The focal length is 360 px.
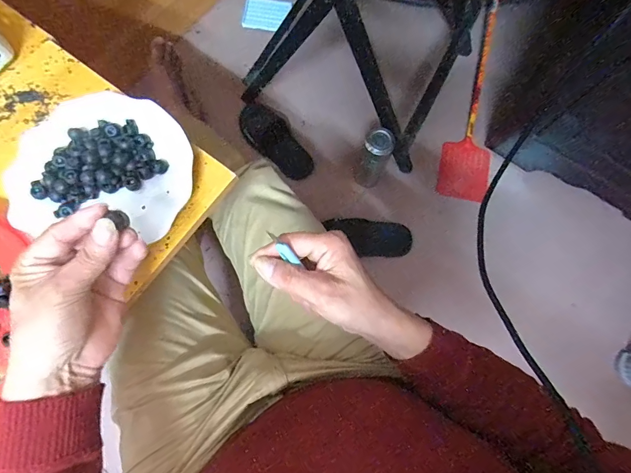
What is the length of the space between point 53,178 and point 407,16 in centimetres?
108.2

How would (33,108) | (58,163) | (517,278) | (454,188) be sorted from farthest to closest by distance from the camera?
(517,278) > (454,188) > (33,108) > (58,163)

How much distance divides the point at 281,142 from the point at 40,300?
72.8 cm

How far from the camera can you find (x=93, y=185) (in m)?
0.38

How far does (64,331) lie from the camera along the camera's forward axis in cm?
26.4

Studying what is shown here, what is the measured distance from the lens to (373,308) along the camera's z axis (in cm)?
31.4

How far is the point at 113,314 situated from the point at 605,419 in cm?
148.0

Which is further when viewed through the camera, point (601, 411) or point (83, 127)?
point (601, 411)

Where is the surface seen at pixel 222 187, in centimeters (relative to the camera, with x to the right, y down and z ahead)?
(-10.2, -5.5, 40.1)

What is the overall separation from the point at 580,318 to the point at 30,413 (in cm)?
127.4

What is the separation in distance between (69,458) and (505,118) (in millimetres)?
976

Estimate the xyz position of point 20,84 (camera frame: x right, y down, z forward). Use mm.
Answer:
(-345, -179, 425)

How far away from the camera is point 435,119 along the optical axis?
97.9cm

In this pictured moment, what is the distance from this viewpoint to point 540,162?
2.769ft

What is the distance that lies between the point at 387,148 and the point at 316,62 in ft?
1.14

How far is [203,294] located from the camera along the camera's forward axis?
0.50 metres

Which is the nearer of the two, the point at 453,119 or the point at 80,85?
the point at 80,85

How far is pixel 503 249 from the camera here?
3.734 ft

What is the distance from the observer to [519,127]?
82.3cm

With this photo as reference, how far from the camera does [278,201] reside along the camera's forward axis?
1.769 ft

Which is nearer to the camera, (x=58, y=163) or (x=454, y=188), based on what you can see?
(x=58, y=163)

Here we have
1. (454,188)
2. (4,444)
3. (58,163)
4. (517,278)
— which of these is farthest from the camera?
(517,278)

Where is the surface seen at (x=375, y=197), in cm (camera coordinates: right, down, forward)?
(15.1, -9.9, 91.1)
